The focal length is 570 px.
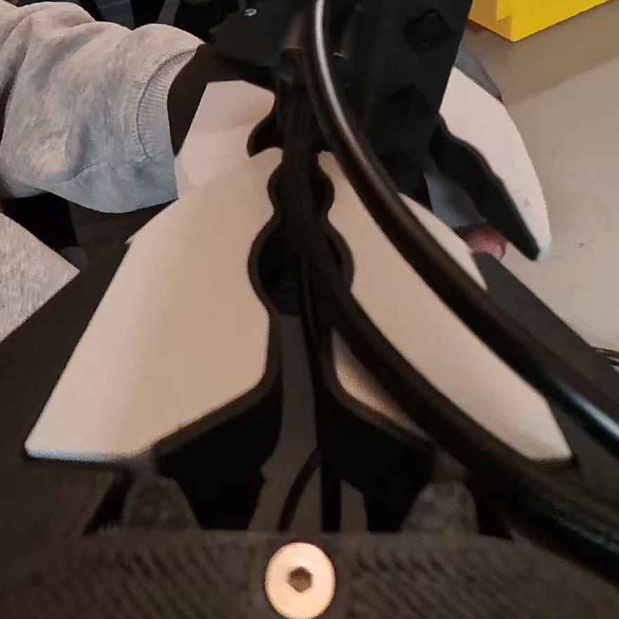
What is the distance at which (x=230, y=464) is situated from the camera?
78 mm

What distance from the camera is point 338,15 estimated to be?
4.60 inches

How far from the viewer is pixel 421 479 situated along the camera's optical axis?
0.073 metres

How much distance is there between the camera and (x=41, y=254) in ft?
1.037

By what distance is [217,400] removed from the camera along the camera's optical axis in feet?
0.245

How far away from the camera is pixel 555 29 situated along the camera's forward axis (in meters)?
0.391

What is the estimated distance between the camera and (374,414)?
0.074 m

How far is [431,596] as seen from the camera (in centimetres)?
5.6

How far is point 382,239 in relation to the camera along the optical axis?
9.9cm

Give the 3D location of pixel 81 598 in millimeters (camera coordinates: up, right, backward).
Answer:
(-24, -20, -55)

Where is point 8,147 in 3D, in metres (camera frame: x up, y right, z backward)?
(0.105, -0.193, -0.345)

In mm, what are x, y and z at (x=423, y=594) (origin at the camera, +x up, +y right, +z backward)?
(-24, 10, -57)
